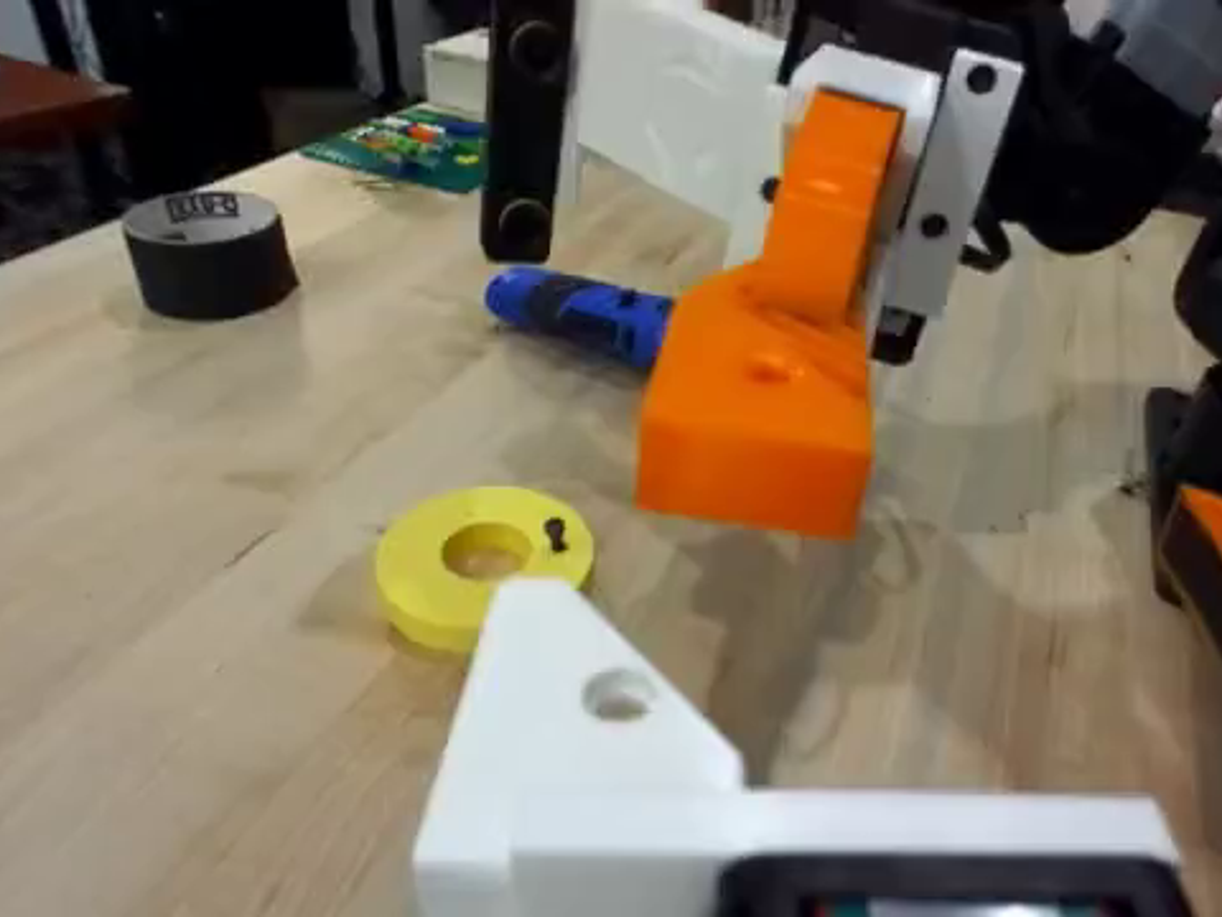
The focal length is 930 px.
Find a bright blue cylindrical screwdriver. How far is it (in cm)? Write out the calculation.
Pixel: (579, 306)
Endpoints: (564, 340), (585, 277)
Size in pixels = √((585 − 564)² + (340 − 277)²) = 66 px
Physical size ≈ 4.0 cm
Depth = focal length × physical size ÷ size in pixels = 930 × 4.0 ÷ 66 = 56.4 cm
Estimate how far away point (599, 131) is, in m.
0.338
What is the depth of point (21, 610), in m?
0.362
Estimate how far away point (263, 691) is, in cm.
34.1
